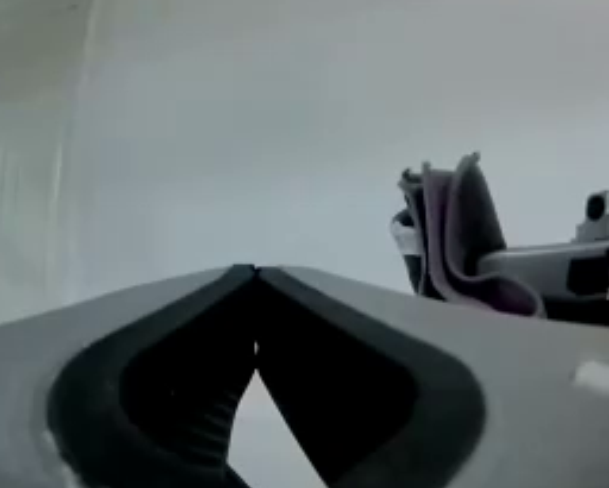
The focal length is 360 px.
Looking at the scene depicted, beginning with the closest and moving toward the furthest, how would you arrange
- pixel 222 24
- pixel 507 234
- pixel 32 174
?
pixel 507 234 < pixel 222 24 < pixel 32 174

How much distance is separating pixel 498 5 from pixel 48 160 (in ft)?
4.459

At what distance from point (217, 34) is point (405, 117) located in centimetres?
55.6

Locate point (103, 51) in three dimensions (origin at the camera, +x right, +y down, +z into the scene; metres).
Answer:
(-0.648, -0.576, 0.917)

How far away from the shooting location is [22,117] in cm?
97.9

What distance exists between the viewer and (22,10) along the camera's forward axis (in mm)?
1022

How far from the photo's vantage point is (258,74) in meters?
0.817

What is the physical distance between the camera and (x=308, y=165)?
79.1cm

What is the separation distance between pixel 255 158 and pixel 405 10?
526mm

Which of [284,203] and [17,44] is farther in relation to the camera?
[17,44]

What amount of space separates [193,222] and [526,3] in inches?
38.78

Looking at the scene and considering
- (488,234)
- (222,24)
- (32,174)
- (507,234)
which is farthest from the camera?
(32,174)

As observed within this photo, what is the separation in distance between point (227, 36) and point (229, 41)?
0.019m

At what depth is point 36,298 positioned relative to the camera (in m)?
0.940

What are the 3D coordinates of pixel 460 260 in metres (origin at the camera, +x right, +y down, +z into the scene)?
(0.084, 0.012, 0.202)

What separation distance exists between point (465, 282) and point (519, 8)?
34.59 inches

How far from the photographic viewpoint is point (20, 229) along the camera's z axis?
0.964 meters

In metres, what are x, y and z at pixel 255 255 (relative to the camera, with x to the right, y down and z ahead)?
(-0.105, 0.028, 0.810)

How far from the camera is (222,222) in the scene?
0.828m

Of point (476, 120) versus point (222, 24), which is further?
point (222, 24)

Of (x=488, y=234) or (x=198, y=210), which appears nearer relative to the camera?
(x=488, y=234)

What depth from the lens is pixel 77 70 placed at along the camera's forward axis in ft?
3.065

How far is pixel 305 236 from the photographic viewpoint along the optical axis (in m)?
0.790
